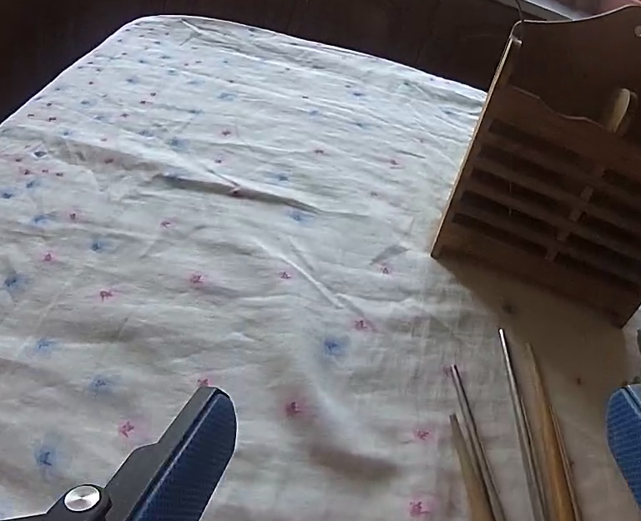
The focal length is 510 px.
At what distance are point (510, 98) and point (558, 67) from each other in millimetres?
65

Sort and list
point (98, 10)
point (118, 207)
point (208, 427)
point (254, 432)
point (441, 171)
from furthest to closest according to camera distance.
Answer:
point (98, 10) → point (441, 171) → point (118, 207) → point (254, 432) → point (208, 427)

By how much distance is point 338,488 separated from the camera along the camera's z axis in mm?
198

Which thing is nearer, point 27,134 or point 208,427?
point 208,427

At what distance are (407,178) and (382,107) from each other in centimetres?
12.9

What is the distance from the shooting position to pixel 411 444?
0.726ft

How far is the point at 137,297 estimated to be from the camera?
0.850 feet

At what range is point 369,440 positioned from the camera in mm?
220

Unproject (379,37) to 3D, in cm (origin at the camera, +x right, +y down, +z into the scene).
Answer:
(12.2, -50.9, 112.8)

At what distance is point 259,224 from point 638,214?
0.769 feet

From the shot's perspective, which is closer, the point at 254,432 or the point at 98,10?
the point at 254,432

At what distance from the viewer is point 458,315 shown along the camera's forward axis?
298mm

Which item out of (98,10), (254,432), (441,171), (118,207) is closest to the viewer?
(254,432)

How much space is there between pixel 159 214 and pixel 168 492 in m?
0.25

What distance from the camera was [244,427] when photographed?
21.8 centimetres

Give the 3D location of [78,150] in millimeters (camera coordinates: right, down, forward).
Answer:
(-174, -74, 340)

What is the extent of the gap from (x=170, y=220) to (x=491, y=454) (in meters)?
0.22

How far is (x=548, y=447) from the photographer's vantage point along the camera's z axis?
0.23m

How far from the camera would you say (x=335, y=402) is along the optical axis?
0.23 m

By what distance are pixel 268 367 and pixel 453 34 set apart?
3.438ft

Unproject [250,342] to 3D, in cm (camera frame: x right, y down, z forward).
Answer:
(-3.5, 4.0, 25.6)

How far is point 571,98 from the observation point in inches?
11.84

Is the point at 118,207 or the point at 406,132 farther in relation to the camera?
the point at 406,132
